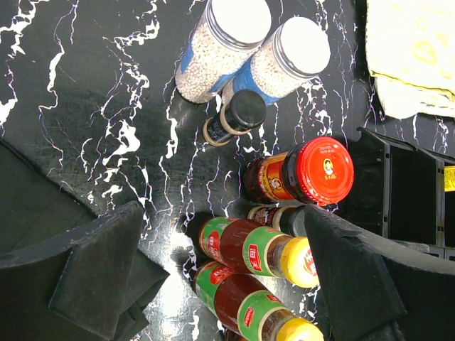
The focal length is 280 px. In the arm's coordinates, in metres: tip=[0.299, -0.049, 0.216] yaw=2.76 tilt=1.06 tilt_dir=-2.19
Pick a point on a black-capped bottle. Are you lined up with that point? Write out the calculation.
Black-capped bottle: at (234, 117)
Spot straight below the gripper: (162, 211)
Gap right in the image ~ 0.050 m
Gap up in the image ~ 0.092 m
Image right, in the arm's axes = (cos(yaw), sin(yaw)) = (cos(2.76), sin(2.76)) = (-0.928, 0.372)
Image up, in the arm's axes = (-sin(yaw), cos(yaw)) = (-0.372, -0.928)
Move = gap right * image right + gap up * image up = 0.050 * (-0.928, 0.372) + 0.092 * (-0.372, -0.928) = (-0.081, -0.067) m
Target = tip + move = (0.299, -0.049) + (-0.081, -0.067) = (0.218, -0.116) m
Length of the move = sqrt((-0.081)**2 + (-0.067)**2) = 0.105 m
Lined up (within 0.02 m)? 0.105 >= 0.02, so no
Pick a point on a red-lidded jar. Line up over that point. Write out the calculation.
Red-lidded jar: at (306, 174)
Spot straight below the gripper: (162, 211)
Gap right in the image ~ 0.110 m
Gap up in the image ~ 0.035 m
Image right, in the arm's axes = (cos(yaw), sin(yaw)) = (cos(2.76), sin(2.76)) = (-0.928, 0.372)
Image up, in the arm's axes = (-sin(yaw), cos(yaw)) = (-0.372, -0.928)
Move = gap right * image right + gap up * image up = 0.110 * (-0.928, 0.372) + 0.035 * (-0.372, -0.928) = (-0.115, 0.008) m
Target = tip + move = (0.299, -0.049) + (-0.115, 0.008) = (0.184, -0.041) m
Length of the move = sqrt((-0.115)**2 + 0.008**2) = 0.115 m
Lined up already (within 0.02 m)? 0.115 >= 0.02, so no
